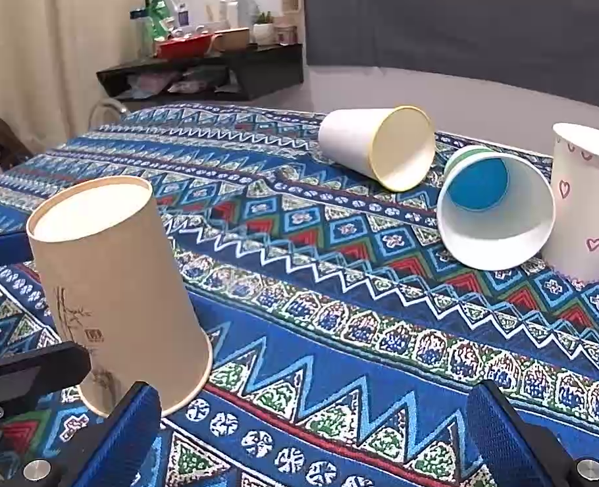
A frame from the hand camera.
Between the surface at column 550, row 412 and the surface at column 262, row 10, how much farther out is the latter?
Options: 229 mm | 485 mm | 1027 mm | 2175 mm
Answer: 1027 mm
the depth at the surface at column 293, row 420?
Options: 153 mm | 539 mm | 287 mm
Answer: 153 mm
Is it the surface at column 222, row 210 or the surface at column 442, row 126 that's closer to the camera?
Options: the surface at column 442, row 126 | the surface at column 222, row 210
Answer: the surface at column 222, row 210
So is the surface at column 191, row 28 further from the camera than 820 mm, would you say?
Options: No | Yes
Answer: Yes
